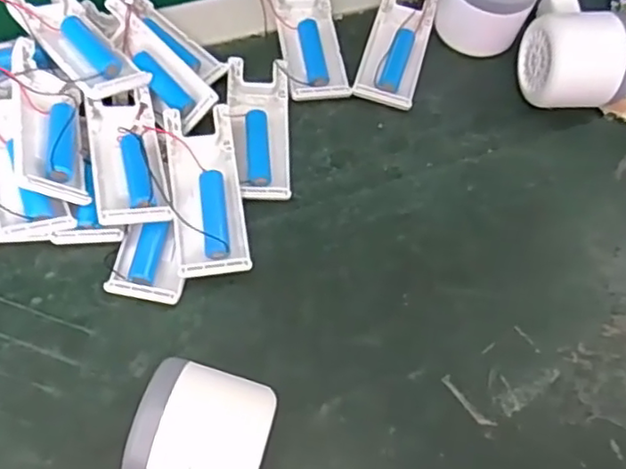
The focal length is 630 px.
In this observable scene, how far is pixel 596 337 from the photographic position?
0.364m

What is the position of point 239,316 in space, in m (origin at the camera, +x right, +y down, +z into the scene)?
(-0.040, 0.044, 0.343)

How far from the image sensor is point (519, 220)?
1.288 feet

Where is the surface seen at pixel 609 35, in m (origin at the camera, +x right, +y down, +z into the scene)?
(0.180, -0.122, 0.398)

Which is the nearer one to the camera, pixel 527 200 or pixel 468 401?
pixel 468 401

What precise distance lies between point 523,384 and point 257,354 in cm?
14.1

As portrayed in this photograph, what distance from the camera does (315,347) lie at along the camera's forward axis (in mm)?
340

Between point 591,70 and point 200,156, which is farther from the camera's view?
point 591,70

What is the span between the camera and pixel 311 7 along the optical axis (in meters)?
0.445

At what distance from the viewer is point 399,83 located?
0.420 metres

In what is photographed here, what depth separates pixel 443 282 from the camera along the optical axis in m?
0.369

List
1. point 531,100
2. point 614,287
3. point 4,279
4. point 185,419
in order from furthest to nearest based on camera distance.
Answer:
point 531,100 > point 614,287 > point 4,279 > point 185,419

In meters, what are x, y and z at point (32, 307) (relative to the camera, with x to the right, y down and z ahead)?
(-0.150, 0.039, 0.330)

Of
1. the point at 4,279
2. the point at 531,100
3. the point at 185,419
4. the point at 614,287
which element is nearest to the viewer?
the point at 185,419

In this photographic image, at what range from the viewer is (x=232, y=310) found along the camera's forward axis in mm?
344

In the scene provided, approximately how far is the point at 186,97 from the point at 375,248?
0.146 meters

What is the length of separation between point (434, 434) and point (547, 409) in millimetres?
62

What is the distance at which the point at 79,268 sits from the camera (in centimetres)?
34.2

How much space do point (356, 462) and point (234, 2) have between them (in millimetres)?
314

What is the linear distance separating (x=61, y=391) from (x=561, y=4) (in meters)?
0.385

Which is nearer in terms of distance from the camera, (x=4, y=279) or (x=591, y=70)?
(x=4, y=279)

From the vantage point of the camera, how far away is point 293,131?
0.403 meters

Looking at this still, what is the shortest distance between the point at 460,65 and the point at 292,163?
14.8 cm
